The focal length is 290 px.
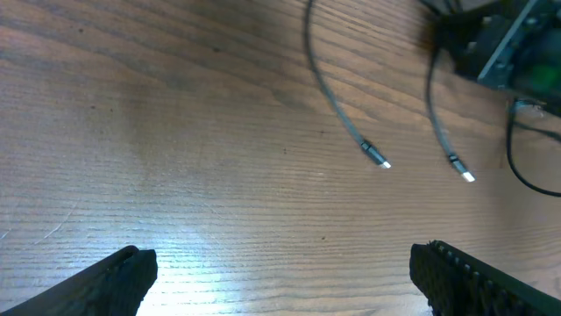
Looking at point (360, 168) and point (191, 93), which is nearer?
point (191, 93)

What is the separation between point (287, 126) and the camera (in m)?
0.233

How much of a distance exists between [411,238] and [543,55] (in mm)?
186

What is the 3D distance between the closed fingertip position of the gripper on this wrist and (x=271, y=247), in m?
0.140

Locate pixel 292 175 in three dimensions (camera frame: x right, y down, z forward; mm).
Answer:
(8, 14, 236)

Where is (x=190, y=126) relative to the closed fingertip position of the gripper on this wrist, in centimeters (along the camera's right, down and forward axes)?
(-6.5, -5.6, 10.8)

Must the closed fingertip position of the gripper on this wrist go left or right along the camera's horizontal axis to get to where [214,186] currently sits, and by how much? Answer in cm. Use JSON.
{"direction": "left", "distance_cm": 5.0}

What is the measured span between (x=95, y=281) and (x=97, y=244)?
136mm

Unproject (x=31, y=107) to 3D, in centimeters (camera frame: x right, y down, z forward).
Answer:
(-14.9, -3.0, 16.7)

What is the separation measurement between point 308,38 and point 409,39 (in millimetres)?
116

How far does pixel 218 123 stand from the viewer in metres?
0.211

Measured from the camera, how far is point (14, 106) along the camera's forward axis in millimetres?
164

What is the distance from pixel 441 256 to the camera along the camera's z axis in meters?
0.083

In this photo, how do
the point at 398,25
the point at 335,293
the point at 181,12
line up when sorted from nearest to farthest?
1. the point at 181,12
2. the point at 335,293
3. the point at 398,25

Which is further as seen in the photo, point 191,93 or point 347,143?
point 347,143

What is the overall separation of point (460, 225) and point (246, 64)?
0.290 meters

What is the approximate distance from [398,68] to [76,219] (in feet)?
0.959

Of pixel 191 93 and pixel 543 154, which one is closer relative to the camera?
pixel 191 93

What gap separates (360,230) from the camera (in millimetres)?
264

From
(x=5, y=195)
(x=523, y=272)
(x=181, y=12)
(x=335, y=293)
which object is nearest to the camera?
(x=5, y=195)

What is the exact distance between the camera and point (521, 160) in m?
0.362

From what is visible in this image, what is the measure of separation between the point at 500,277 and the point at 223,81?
0.193 meters

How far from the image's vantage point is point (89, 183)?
0.180 m

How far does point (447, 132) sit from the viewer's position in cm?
30.7

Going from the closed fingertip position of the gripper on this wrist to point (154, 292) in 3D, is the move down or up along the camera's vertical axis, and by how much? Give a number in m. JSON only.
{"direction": "down", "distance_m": 0.059}

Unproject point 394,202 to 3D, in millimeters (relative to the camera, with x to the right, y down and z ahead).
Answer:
(110, 43, 280)

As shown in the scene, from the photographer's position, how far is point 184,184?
0.202 meters
